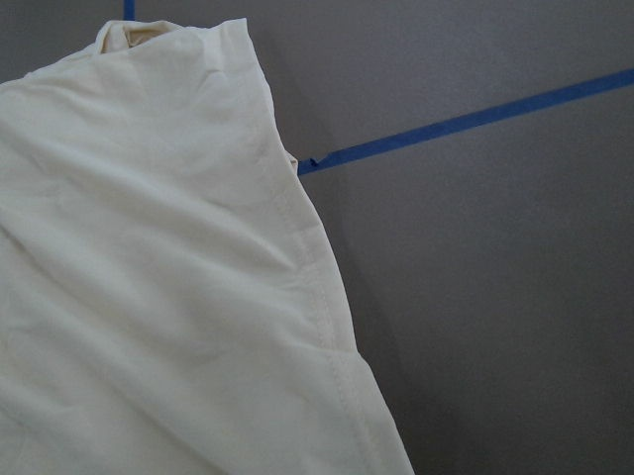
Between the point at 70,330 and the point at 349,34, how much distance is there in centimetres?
26.1

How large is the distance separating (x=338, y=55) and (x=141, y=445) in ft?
0.875

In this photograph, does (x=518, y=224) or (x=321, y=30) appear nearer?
(x=518, y=224)

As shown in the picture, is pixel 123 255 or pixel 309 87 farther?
pixel 309 87

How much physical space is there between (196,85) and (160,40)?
5.1 cm

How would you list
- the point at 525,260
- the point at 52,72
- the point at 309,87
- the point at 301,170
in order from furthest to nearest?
1. the point at 52,72
2. the point at 309,87
3. the point at 301,170
4. the point at 525,260

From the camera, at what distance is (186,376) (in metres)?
0.243

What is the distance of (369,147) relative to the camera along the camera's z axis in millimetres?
284

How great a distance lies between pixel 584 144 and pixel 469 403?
153 mm

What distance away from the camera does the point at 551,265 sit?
0.234 m

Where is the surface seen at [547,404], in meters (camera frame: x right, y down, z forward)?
(0.107, 0.078, 0.213)

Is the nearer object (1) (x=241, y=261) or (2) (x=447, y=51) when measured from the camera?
(1) (x=241, y=261)

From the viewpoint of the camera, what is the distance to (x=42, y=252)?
28.0 cm

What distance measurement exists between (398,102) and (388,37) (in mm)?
54

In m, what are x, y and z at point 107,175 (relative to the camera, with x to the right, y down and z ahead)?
(-0.137, -0.039, 0.298)

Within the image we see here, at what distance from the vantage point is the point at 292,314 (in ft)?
0.796

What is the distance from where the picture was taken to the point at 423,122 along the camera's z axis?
281 millimetres

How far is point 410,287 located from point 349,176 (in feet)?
0.259

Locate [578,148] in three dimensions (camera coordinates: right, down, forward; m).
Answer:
(0.143, -0.048, 0.251)

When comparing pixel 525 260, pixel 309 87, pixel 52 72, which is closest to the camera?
pixel 525 260

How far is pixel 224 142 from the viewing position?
0.294 m

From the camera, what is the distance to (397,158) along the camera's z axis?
0.276 meters

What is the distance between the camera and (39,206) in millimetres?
297
